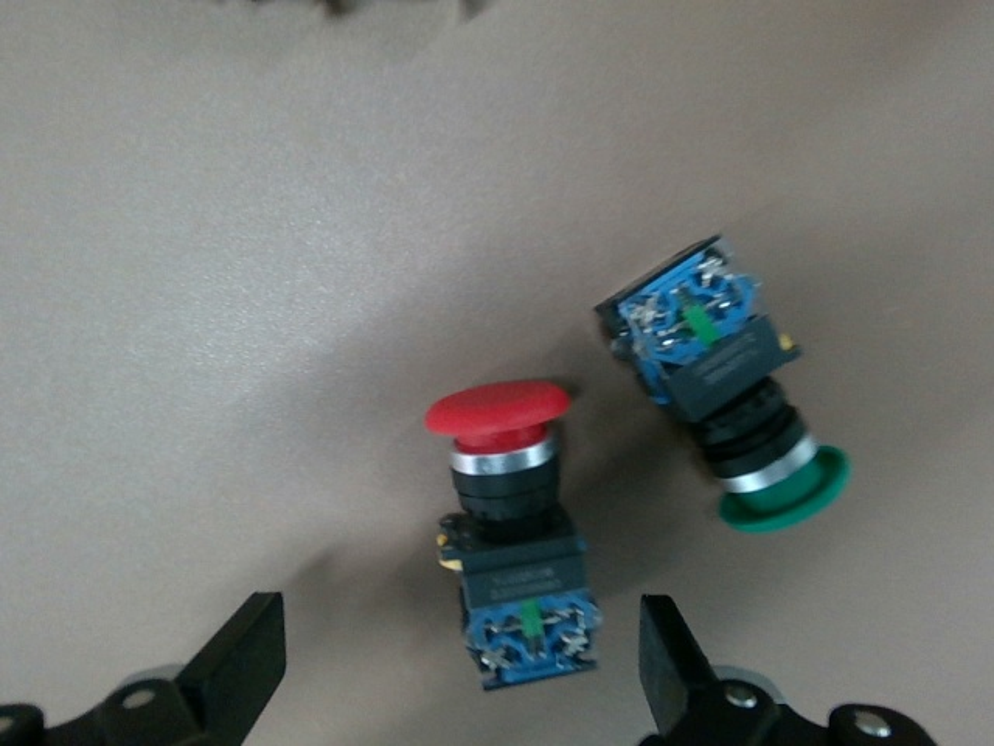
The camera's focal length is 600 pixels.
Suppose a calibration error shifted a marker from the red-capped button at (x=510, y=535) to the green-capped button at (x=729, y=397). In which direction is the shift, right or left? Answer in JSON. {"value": "right"}
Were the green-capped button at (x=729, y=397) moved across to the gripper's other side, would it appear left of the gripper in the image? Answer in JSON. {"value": "yes"}
